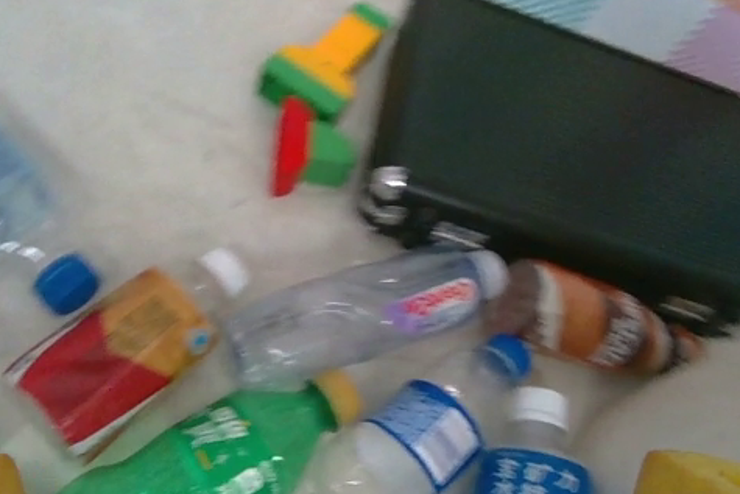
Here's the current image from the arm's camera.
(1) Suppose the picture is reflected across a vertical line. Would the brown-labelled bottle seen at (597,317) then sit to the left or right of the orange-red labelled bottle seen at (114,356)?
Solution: left
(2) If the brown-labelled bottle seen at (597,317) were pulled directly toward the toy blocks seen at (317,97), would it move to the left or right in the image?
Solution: left
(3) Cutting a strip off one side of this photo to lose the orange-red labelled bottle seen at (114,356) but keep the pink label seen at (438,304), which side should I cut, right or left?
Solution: left
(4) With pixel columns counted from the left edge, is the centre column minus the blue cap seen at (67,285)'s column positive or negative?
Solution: positive
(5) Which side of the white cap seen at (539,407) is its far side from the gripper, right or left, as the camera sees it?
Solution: right
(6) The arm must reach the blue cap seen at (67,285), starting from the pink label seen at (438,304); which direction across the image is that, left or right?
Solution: left
